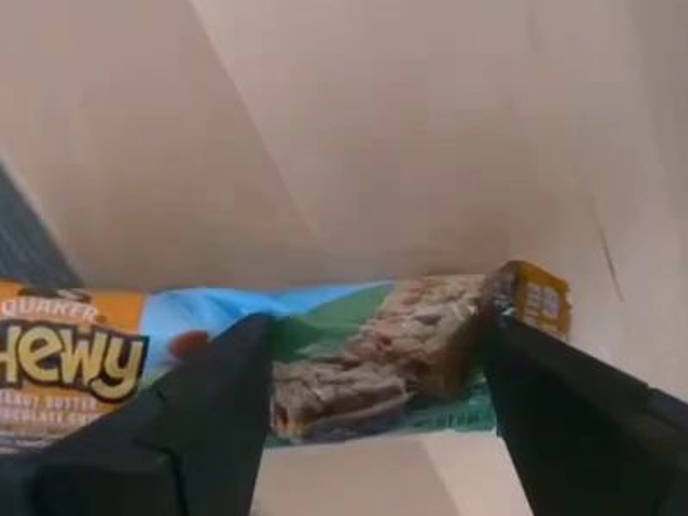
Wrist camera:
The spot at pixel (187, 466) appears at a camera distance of 7 centimeters.
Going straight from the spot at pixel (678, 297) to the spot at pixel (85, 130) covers 12 centimeters.
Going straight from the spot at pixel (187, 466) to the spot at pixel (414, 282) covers 6 centimeters.
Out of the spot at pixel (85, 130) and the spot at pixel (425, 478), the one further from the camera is the spot at pixel (425, 478).
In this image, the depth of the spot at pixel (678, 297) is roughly 12 centimeters.
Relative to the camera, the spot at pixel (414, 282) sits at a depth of 11 centimeters.
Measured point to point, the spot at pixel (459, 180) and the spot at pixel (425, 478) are 7 centimeters apart.
